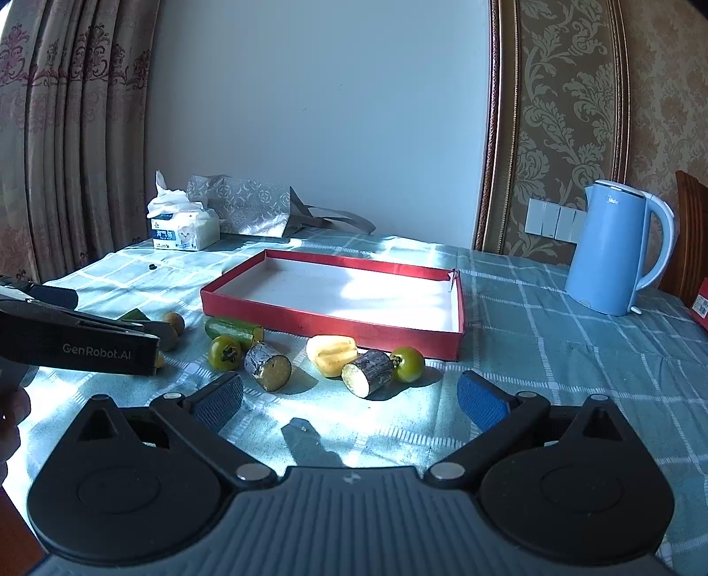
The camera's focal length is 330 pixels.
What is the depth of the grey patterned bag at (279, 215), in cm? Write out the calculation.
True span ~ 11.3 cm
Edges: (276, 237), (284, 185)
Span in pixels = sqrt((284 - 276)**2 + (237 - 185)**2) = 53 px
Depth = focal length * true span / span in pixels = 330 * 11.3 / 53 = 70.4 cm
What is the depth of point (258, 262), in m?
0.516
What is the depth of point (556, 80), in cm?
57.5
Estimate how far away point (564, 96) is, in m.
0.585
